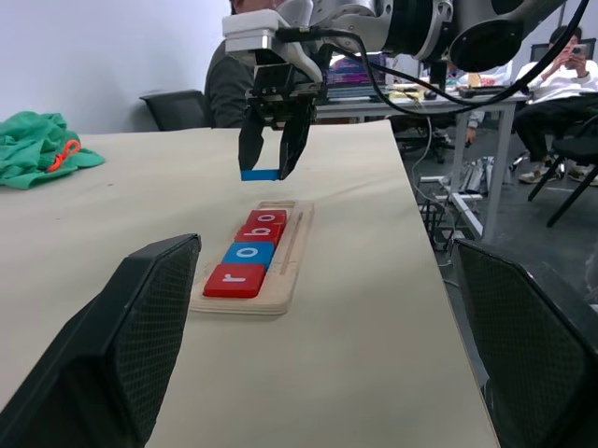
pixel (552, 274) camera range (meters):
0.070
tray (x, y):
(281, 281)
